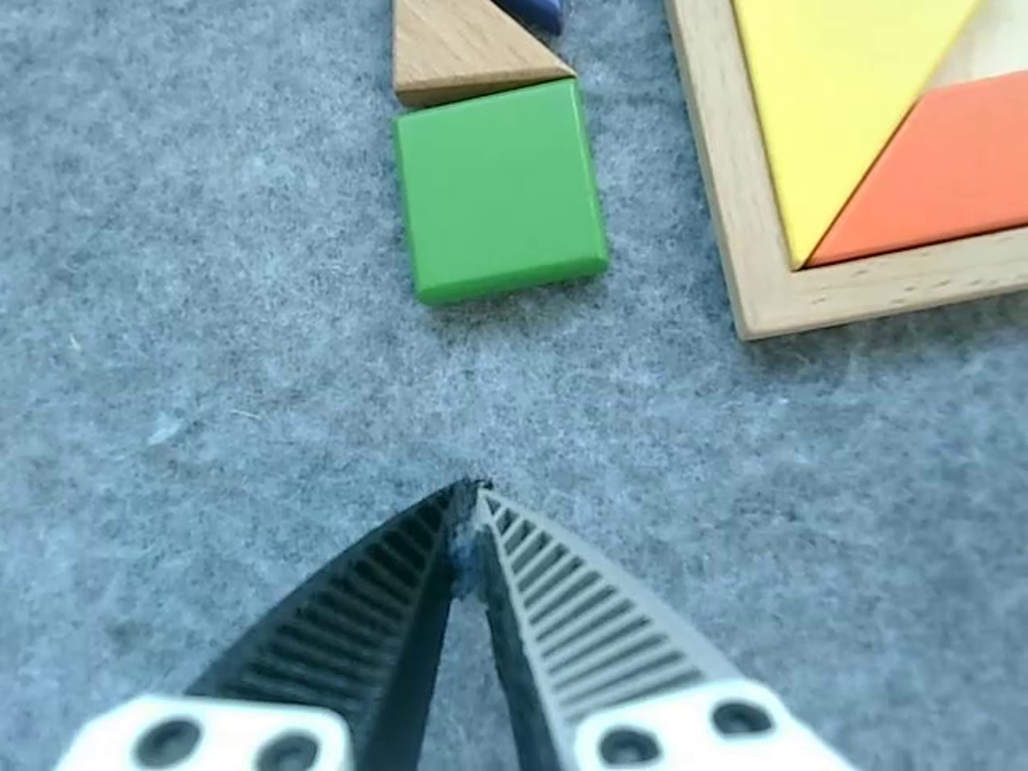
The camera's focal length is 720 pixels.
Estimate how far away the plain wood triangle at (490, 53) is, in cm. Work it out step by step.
Real span ≈ 3.0 cm
Opposite edges: (392, 53), (554, 53)
Span in pixels = 554 − 392 = 162 px
Distance from the camera = focal length × real span / span in pixels = 720 × 3.0 / 162 = 13.3 cm
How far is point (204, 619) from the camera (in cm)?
13.7
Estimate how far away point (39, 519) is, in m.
0.143
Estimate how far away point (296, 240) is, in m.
0.142
